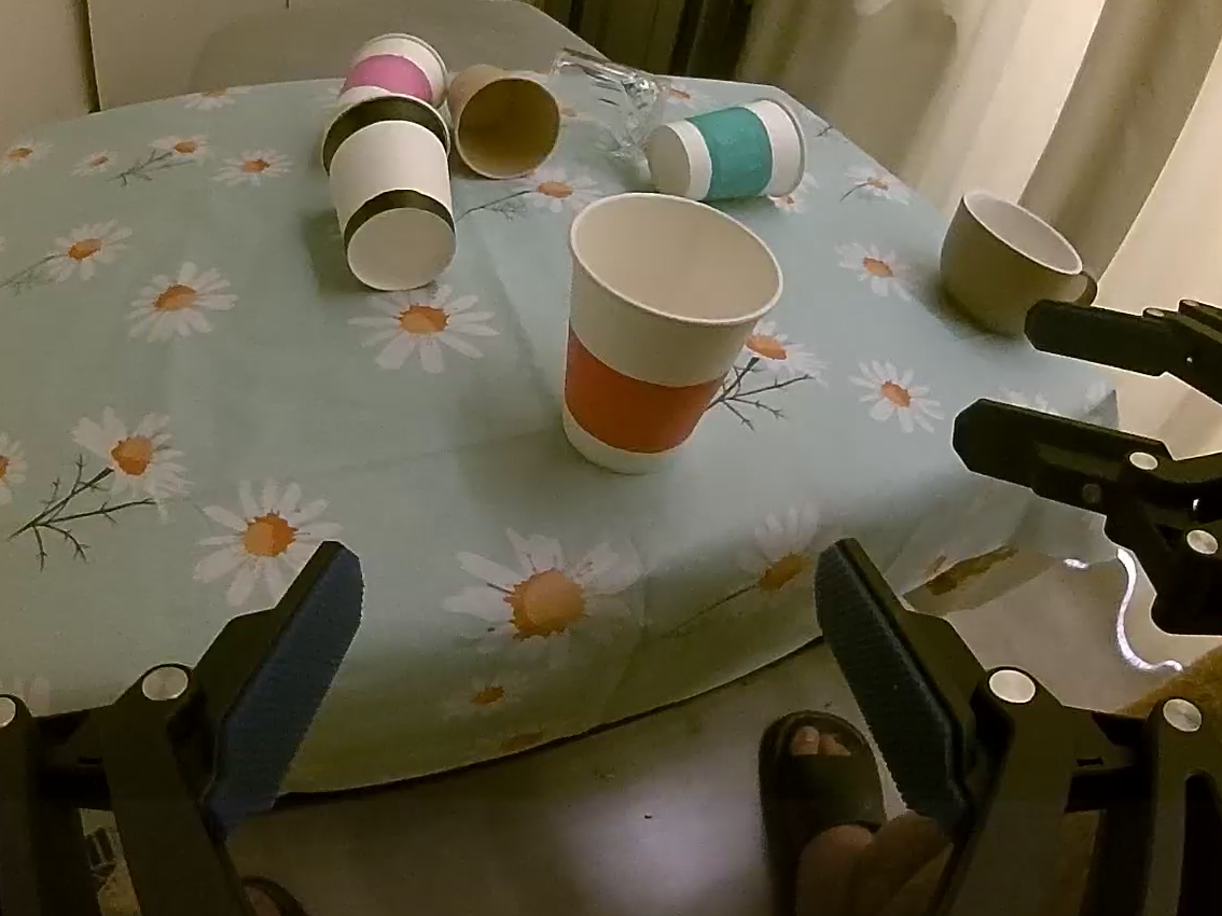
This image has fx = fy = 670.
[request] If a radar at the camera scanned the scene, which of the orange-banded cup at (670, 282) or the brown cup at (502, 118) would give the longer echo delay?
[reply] The brown cup
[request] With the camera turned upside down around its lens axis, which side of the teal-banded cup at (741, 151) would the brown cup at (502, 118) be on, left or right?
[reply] Right
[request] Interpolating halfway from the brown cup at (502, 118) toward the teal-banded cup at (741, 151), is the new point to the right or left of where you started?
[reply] Right
